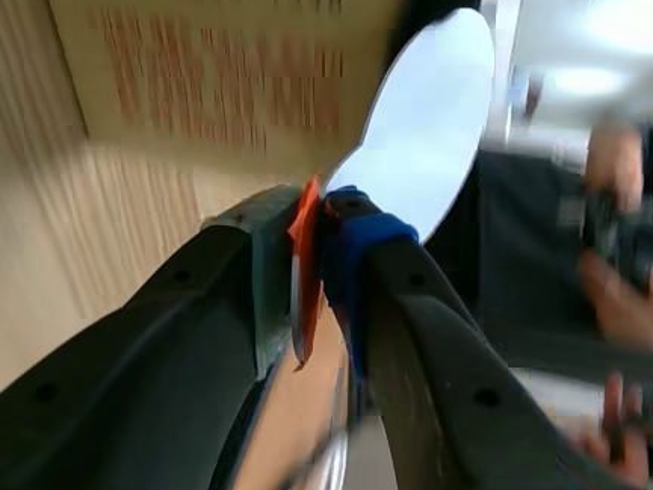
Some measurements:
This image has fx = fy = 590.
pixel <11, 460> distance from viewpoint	57 mm
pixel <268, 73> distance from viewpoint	151 mm
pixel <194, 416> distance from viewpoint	83 mm
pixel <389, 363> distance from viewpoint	85 mm
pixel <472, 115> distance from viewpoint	169 mm
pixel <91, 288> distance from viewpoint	218 mm
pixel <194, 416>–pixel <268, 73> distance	96 mm
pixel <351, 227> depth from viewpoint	96 mm
